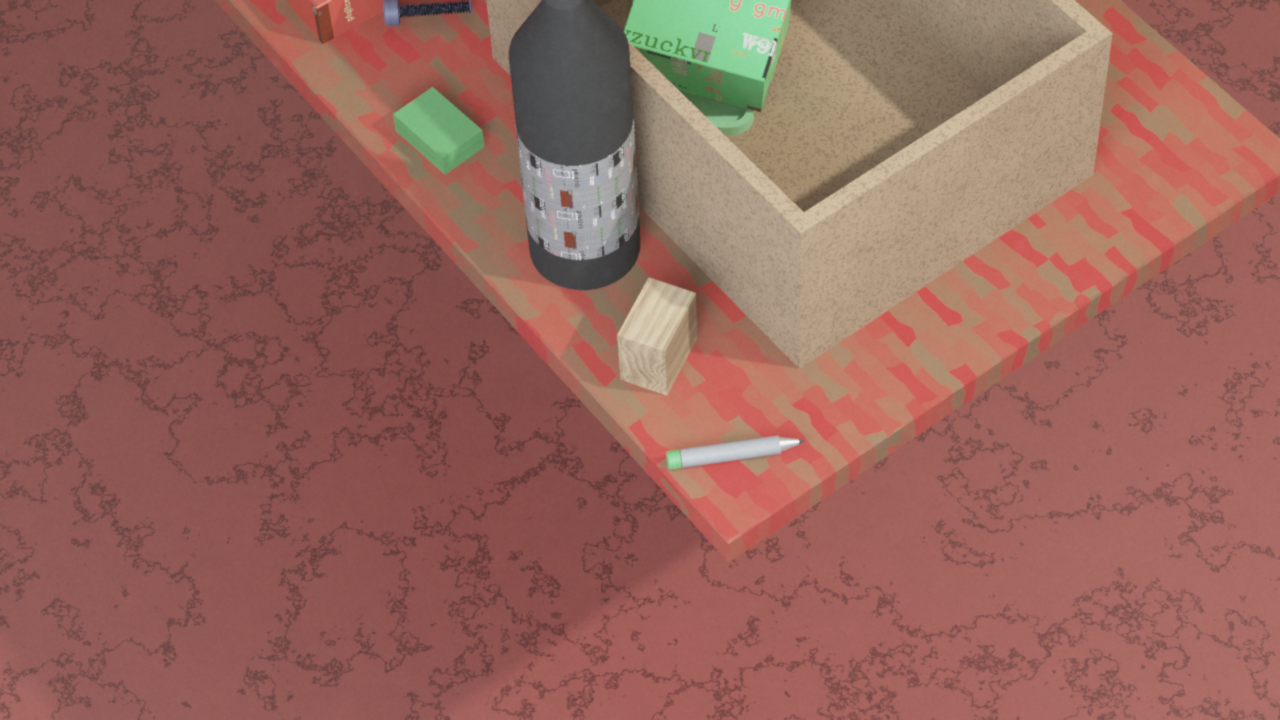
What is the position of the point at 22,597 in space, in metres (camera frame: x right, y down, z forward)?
(-0.600, 0.231, 3.009)

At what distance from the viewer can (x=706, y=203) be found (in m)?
2.336

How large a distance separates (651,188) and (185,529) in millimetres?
838

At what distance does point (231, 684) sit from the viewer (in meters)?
2.946

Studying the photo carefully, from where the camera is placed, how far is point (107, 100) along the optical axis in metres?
3.368

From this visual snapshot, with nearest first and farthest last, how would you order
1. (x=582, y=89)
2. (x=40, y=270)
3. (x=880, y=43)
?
(x=582, y=89) < (x=880, y=43) < (x=40, y=270)

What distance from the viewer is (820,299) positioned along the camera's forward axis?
2306mm

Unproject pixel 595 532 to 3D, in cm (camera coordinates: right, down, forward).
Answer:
(-4.4, 16.9, 302.9)

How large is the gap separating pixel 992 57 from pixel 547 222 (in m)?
0.393

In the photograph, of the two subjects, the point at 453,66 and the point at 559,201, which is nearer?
the point at 559,201

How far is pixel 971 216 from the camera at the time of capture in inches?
93.36

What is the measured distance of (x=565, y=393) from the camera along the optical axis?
3.125 metres

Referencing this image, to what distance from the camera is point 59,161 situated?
332.1 centimetres

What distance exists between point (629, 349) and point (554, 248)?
0.110 metres

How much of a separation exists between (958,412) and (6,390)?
0.966 m

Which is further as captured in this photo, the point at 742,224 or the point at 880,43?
the point at 880,43

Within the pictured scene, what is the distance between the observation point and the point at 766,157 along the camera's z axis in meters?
2.474
